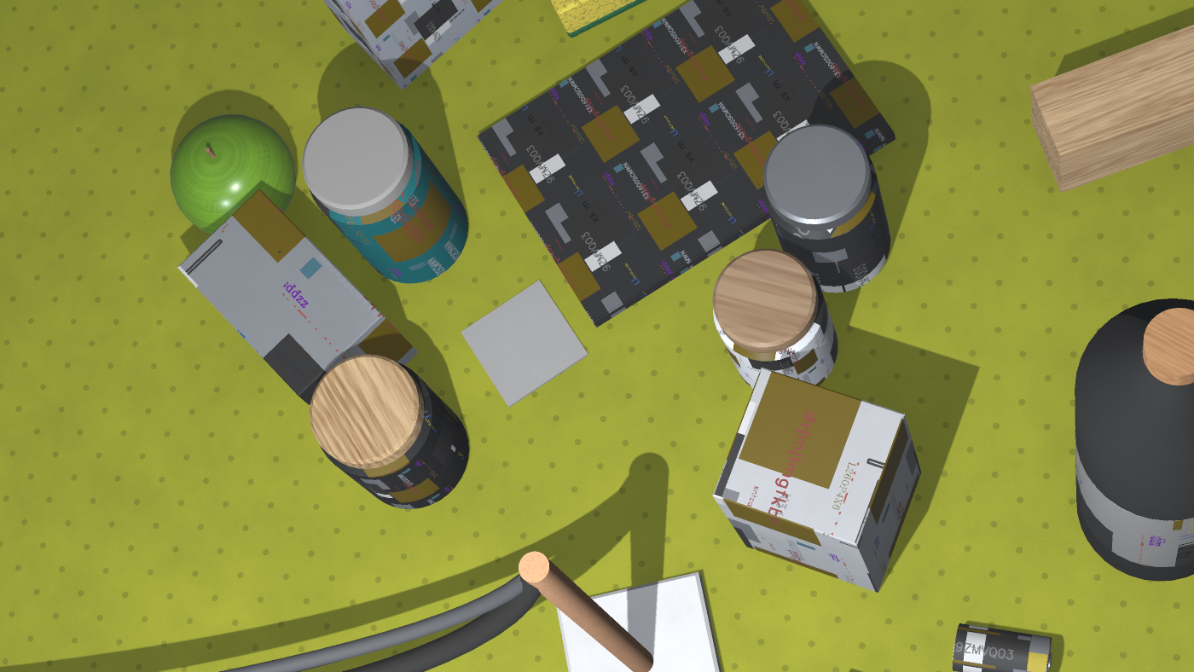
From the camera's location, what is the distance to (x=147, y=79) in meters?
1.493

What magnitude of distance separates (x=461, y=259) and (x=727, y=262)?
161mm

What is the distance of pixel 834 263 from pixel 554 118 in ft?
0.697

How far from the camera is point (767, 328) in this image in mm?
1257

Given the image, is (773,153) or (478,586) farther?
(478,586)

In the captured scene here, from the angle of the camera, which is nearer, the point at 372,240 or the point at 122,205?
the point at 372,240

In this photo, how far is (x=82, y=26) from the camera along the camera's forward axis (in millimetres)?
1514

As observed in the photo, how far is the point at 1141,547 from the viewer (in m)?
1.204

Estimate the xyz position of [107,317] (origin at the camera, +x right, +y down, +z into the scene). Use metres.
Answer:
(-0.302, -0.011, 1.451)

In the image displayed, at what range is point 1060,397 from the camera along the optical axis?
4.332 feet

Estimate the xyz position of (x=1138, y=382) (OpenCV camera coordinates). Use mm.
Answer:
(237, 20, 1032)

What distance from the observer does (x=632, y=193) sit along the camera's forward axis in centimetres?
139.5

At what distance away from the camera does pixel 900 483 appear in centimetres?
126.0

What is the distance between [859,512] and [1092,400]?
0.164 metres

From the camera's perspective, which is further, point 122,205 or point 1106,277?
point 122,205

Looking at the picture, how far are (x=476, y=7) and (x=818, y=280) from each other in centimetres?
28.1

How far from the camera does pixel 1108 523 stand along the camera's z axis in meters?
1.194
